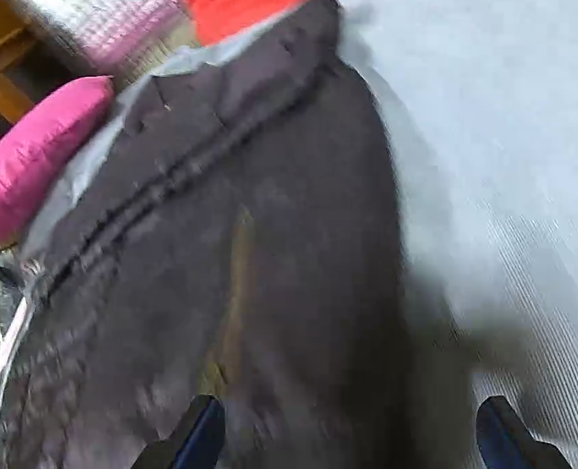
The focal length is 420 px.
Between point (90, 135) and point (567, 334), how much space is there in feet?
2.585

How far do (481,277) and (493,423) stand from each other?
0.077 meters

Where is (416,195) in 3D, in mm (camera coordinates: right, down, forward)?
(62, -20, 201)

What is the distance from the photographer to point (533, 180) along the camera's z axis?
163 millimetres

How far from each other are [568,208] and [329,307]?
11.2cm

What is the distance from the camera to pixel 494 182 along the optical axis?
17.7cm

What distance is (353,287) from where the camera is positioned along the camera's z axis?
18.2 cm

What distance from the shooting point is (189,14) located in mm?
965

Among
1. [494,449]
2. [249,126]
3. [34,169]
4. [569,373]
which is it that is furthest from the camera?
[34,169]

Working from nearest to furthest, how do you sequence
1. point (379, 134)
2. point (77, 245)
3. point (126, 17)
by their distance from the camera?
point (379, 134) < point (77, 245) < point (126, 17)

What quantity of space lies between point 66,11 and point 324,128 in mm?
1038

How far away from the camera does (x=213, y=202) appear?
0.321 metres

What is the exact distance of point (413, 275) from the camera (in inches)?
6.87

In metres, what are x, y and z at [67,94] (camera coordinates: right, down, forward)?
(-0.399, -0.255, 0.651)

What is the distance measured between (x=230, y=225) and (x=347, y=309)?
13.0cm

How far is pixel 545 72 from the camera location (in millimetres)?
197

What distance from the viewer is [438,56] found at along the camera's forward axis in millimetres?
268

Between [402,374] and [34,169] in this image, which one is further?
[34,169]

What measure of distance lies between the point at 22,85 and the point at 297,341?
1109mm

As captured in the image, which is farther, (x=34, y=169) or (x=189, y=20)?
(x=189, y=20)

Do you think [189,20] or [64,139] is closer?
[64,139]

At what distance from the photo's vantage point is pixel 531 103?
0.190 m

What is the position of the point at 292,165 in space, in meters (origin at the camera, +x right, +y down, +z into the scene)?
(0.002, -0.045, 0.277)
